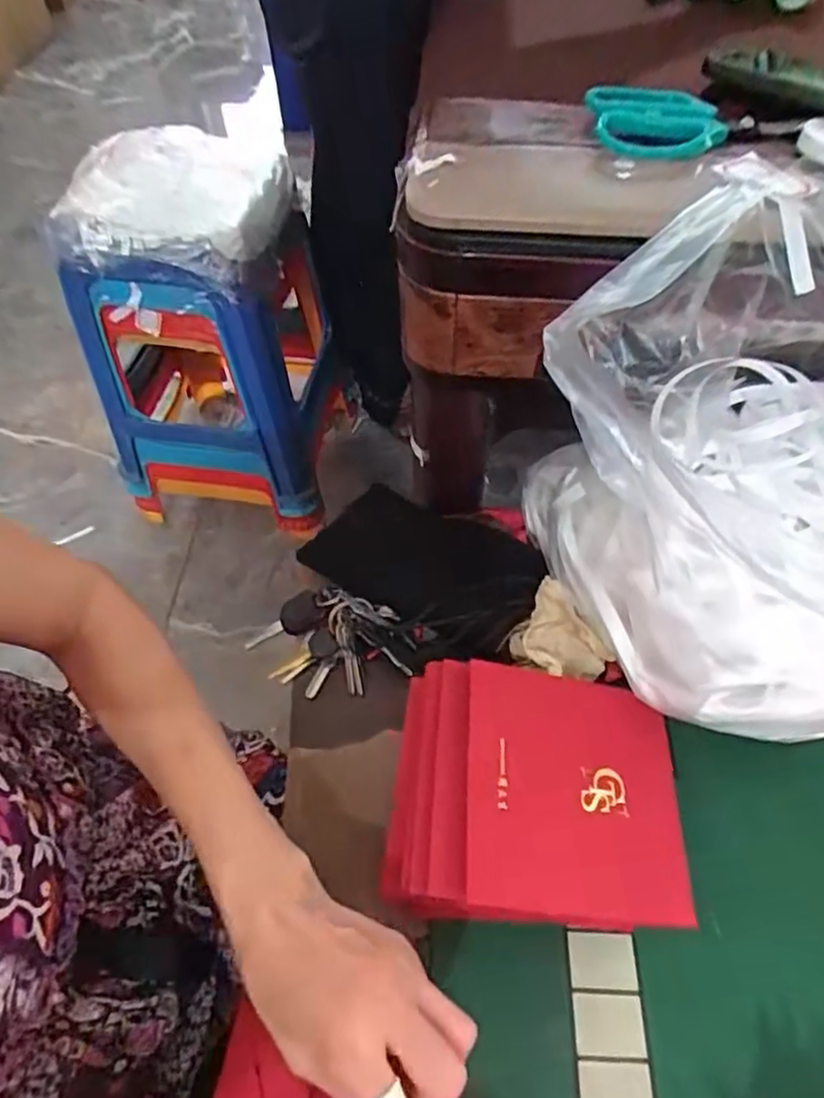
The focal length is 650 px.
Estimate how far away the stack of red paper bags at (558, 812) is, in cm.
40.0
